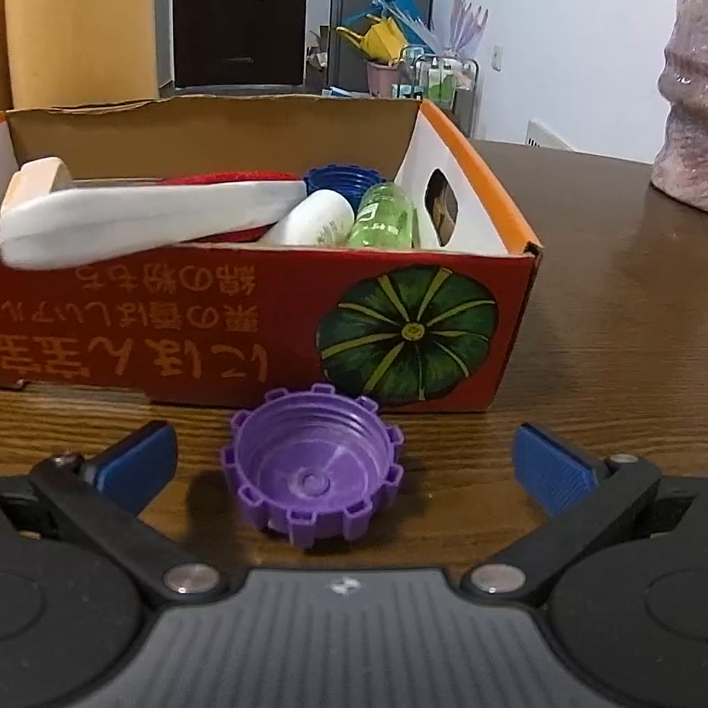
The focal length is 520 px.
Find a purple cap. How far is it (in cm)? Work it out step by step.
Pixel: (311, 467)
Opposite edges: (229, 439), (396, 493)
Apparent size = √((396 − 229)² + (493 − 439)²) = 176 px
Physical size ≈ 5.2 cm
Depth = focal length × physical size / apparent size = 520 × 5.2 / 176 = 15.4 cm
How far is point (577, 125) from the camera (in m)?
1.10
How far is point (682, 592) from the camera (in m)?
0.05
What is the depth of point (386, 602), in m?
0.05
